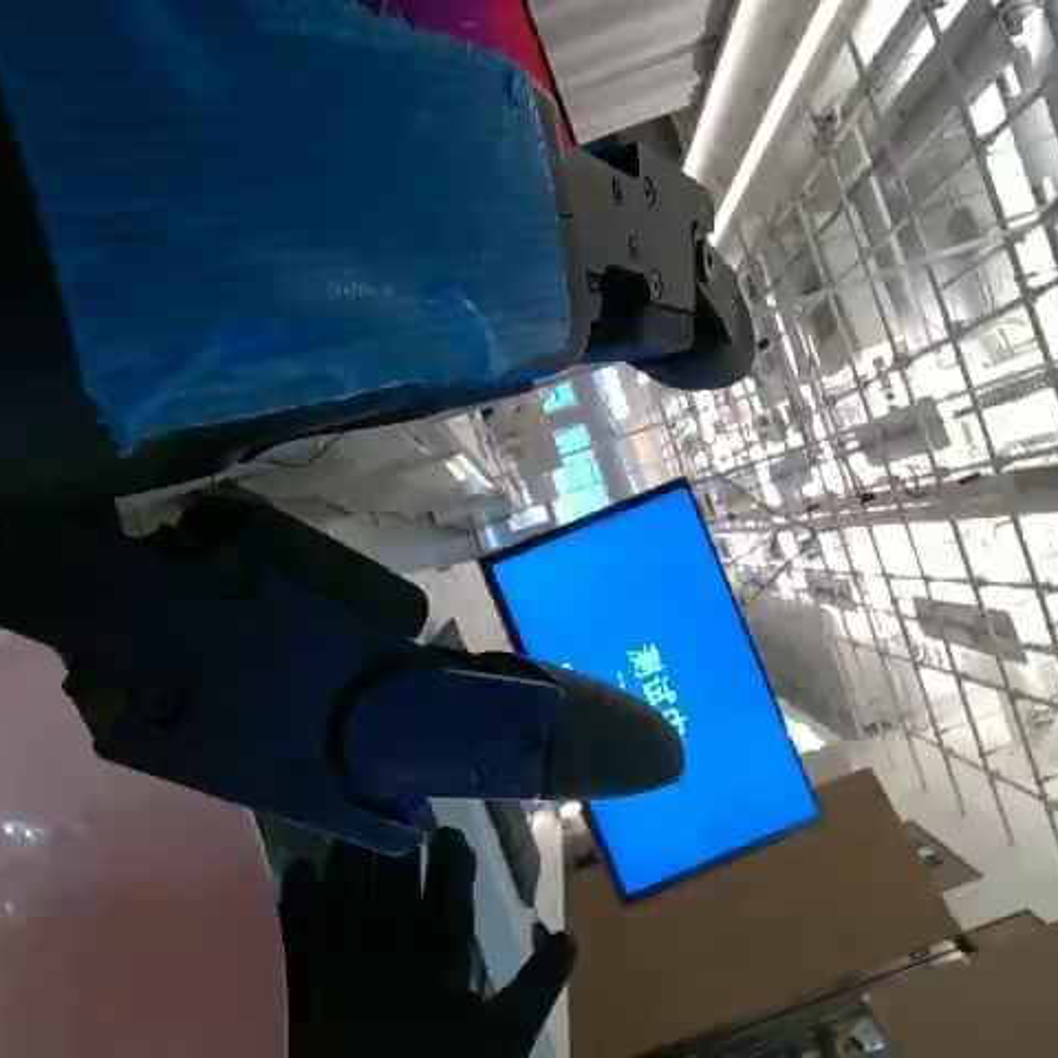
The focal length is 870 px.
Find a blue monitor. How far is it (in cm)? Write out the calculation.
Location: (618, 596)
Opposite edges: (582, 520), (725, 857)
Apparent span = sqrt((725 - 582)^2 + (857 - 520)^2) = 366 px
Physical span: about 55.4 cm
Depth = focal length * physical span / apparent span = 870 * 55.4 / 366 = 131.7 cm
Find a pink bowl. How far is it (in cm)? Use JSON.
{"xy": [84, 902], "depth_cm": 33.2}
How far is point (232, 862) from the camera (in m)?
0.35
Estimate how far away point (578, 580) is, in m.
1.31
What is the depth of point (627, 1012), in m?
3.11
